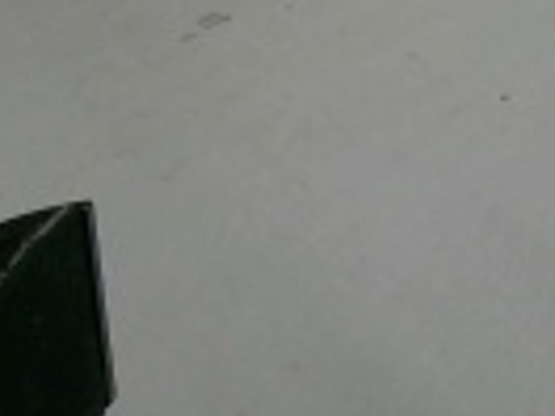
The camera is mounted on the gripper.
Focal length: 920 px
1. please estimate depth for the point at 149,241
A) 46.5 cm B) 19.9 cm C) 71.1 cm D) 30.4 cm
B
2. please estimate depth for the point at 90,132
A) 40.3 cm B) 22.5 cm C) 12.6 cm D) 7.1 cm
B
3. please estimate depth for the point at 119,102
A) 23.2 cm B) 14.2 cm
A
